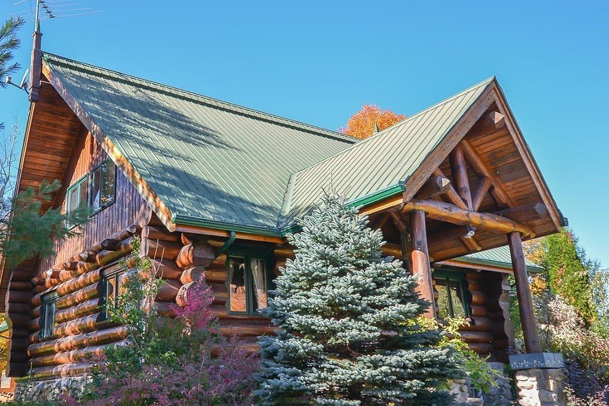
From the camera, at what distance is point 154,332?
32.1ft

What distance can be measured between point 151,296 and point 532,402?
760cm

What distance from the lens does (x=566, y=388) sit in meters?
13.9

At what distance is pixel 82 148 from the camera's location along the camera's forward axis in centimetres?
1635

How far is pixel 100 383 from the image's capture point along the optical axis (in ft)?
30.5

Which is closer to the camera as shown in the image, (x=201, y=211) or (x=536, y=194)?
(x=201, y=211)

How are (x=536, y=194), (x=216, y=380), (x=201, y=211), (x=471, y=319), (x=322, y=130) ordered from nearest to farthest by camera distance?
(x=216, y=380)
(x=201, y=211)
(x=536, y=194)
(x=471, y=319)
(x=322, y=130)

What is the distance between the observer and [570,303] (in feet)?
80.7

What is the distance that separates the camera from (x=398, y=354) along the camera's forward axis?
27.5 feet

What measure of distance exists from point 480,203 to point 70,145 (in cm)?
1080

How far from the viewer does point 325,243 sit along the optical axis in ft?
30.8

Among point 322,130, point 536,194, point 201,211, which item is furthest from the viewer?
point 322,130

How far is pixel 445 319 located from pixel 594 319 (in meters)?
10.5

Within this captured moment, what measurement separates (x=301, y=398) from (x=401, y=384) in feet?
4.44

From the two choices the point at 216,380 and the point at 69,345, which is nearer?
the point at 216,380

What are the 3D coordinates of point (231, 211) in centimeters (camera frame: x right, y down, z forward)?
(-141, 17, 1191)

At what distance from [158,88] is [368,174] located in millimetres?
7915

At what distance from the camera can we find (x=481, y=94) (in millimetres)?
12930

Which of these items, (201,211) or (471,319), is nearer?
(201,211)

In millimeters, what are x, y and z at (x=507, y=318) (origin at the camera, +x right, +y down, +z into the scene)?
(5430, 3107, 17576)

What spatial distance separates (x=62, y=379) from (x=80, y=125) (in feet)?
21.8

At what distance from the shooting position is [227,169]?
14034 mm

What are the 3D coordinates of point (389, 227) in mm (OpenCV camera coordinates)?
(1886, 545, 14347)
